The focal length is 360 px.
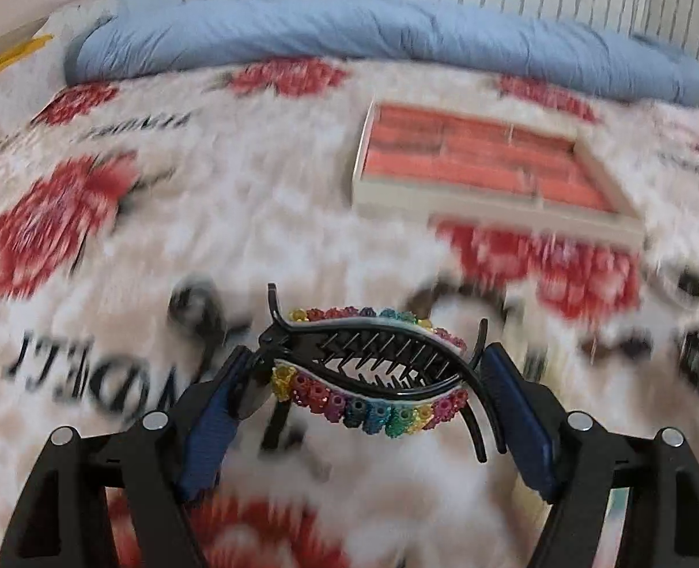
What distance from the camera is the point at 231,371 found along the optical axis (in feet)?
0.306

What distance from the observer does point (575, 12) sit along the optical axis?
0.855 metres

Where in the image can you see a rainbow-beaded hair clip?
[367,370]

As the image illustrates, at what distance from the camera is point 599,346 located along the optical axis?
232 mm

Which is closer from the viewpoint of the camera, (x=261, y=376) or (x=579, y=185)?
(x=261, y=376)

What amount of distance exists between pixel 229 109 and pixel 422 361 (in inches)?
20.97

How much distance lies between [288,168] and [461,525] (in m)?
0.354

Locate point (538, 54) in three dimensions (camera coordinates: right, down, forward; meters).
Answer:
(0.477, -0.575, 0.670)

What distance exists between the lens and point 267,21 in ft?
2.128

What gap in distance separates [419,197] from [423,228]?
0.028m

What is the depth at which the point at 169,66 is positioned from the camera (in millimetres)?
676

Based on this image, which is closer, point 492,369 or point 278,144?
point 492,369

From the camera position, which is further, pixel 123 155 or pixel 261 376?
pixel 123 155

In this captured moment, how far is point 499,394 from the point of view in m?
0.091

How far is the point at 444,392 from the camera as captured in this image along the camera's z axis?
111 millimetres

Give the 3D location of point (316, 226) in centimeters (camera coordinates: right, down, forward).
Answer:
(-2.9, -5.0, 30.7)

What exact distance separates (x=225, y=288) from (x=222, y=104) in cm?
41.4

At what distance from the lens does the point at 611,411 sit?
7.62 inches
